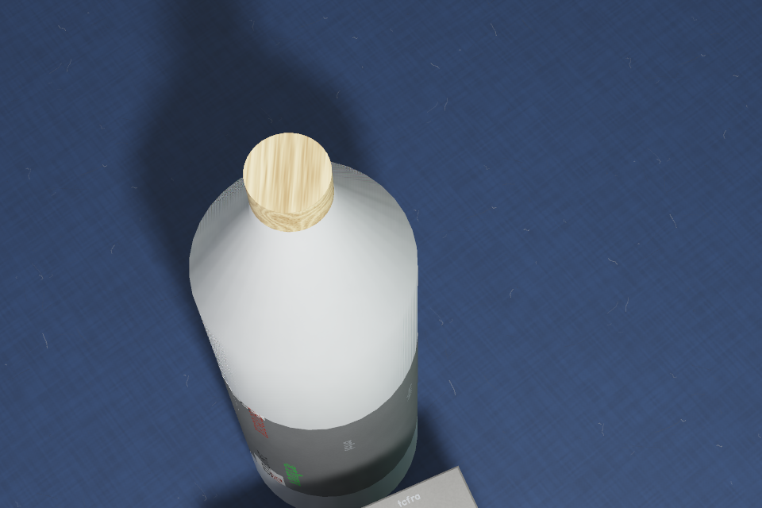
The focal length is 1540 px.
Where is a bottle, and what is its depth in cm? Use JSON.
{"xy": [313, 322], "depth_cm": 56.0}
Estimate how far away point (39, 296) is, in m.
0.84
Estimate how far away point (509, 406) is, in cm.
80.9
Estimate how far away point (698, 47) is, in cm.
89.1
